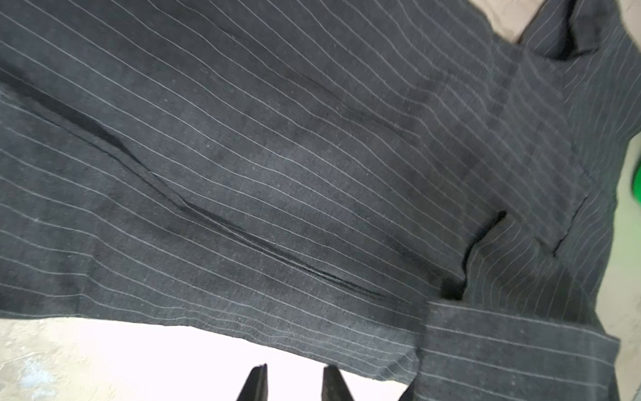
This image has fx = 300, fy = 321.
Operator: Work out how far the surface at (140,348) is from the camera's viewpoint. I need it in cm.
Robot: roughly 20.8 centimeters
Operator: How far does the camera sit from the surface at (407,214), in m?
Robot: roughly 0.257 meters
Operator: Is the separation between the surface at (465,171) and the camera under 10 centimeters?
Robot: no
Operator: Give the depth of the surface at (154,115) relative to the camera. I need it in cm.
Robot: roughly 17.9 centimeters
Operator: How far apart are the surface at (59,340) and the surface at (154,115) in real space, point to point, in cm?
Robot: roughly 15.4 centimeters
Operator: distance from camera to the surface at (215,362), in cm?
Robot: roughly 23.4 centimeters
